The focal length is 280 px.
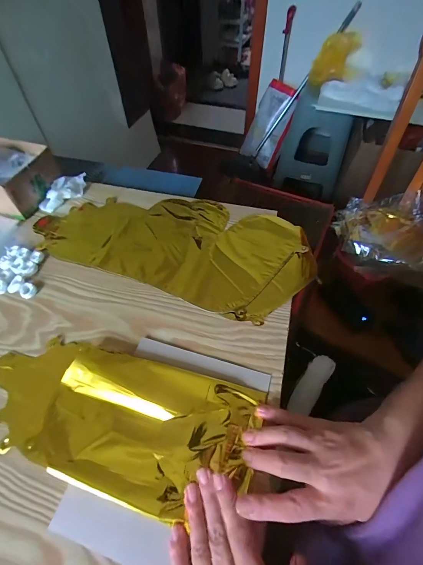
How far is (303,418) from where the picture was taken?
282mm

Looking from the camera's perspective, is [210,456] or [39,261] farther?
[39,261]

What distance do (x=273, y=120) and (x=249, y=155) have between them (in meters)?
0.29

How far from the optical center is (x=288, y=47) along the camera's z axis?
6.419 feet

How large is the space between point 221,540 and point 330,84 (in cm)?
222.2

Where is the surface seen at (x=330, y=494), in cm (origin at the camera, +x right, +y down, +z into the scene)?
(9.8, 17.5, 22.9)

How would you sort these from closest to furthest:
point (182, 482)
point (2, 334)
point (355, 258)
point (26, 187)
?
point (182, 482), point (2, 334), point (26, 187), point (355, 258)

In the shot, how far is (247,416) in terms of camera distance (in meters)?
0.30

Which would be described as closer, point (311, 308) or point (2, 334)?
point (2, 334)

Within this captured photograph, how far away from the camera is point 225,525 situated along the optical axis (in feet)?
0.76

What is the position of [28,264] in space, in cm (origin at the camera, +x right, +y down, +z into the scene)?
(-28.2, -2.8, 42.9)

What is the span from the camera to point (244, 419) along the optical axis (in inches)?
11.72

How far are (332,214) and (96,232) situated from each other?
28.03 inches

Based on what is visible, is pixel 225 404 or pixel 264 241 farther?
pixel 264 241

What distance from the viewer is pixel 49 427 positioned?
288 millimetres

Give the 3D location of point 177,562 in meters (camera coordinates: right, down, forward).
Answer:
(-0.027, 0.228, 0.228)

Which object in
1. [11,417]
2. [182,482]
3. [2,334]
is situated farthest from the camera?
[2,334]

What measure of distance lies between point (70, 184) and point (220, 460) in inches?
20.98

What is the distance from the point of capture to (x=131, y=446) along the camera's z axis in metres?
0.28

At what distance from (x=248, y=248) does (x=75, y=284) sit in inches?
10.70

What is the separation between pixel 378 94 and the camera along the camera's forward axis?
1523mm

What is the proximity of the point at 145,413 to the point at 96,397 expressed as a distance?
0.195ft

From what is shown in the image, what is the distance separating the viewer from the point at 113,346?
0.35m
